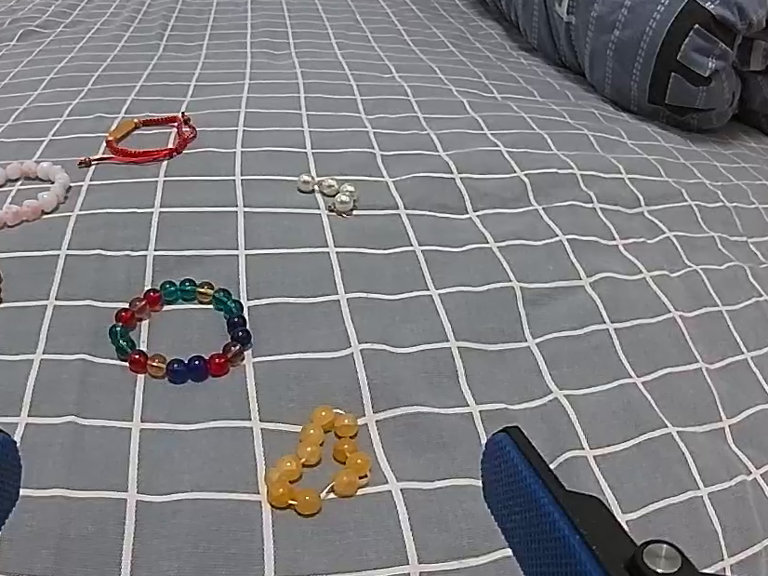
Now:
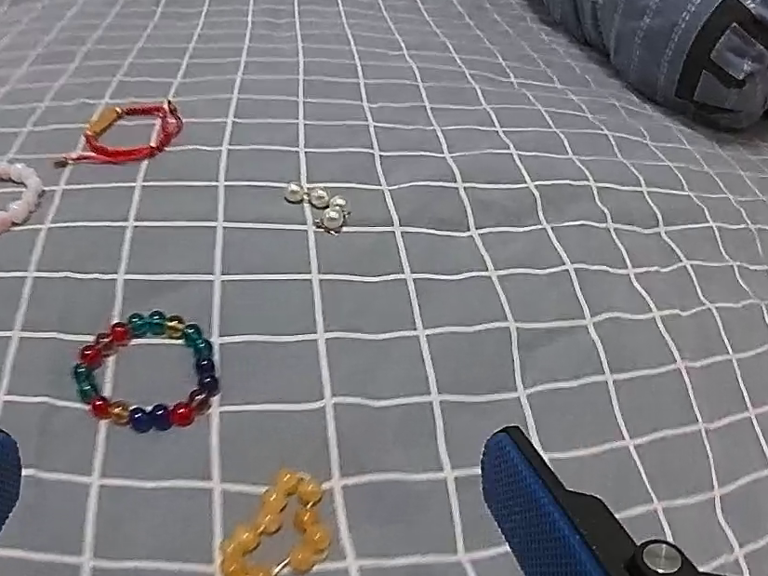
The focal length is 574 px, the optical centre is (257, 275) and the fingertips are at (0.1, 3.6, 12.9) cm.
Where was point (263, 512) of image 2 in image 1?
[303, 446]
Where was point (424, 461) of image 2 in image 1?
[449, 397]
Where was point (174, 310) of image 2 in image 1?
[203, 278]
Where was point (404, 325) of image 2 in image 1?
[418, 287]
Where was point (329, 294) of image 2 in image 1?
[346, 264]
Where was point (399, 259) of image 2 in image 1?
[407, 235]
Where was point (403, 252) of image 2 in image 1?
[410, 230]
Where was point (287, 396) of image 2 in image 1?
[317, 347]
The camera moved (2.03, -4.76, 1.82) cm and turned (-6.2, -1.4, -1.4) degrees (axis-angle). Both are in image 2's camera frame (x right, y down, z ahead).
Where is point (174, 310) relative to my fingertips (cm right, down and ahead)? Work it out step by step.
Match in image 1: (203, 278)
Lens distortion: small
Without the rotation = (203, 278) rotated by (6.2, 1.4, 1.4) degrees = (218, 215)
Shift in y = 215 − 310 = -95 px
Pixels from centre = 215 − 275 = -60 px
Depth = (focal length × move down − pixels from centre × move ahead) ÷ shift = (574 × (-4.76) − (-60) × 1.82) ÷ (-95) = (-2732.24 − (-109.2)) ÷ (-95) = -2623.04 ÷ (-95) = 27.6 cm
Right of the camera = (x − centre x) × depth ÷ focal length = (174 − 257) × 27.6 ÷ 574 = -4.0 cm
Down from the camera = (y − centre y) × depth ÷ focal length = (310 − 275) × 27.6 ÷ 574 = 1.7 cm
Offset = (right, down, depth) − fingertips = (-4.0, 1.7, 27.6) − (0.1, 3.6, 12.9) = (-4.1, -1.9, 14.7) cm
Would closing now pinch that exact spot? no
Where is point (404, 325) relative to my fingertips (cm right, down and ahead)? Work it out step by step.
Match in image 1: (418, 287)
Lens distortion: small
Without the rotation = (418, 287) rotated by (6.2, 1.4, 1.4) degrees = (434, 229)
Shift in y = 229 − 325 = -96 px
Pixels from centre = 229 − 275 = -46 px
Depth = (focal length × move down − pixels from centre × move ahead) ÷ shift = (574 × (-4.76) − (-46) × 1.82) ÷ (-96) = (-2732.24 − (-83.72)) ÷ (-96) = -2648.52 ÷ (-96) = 27.6 cm
Right of the camera ≈ 7.3 cm
Down from the camera ≈ 2.5 cm
Offset = (right, down, depth) − fingertips = (7.3, 2.5, 27.6) − (0.1, 3.6, 12.9) = (7.2, -1.1, 14.7) cm
Would closing now pinch that exact spot? no
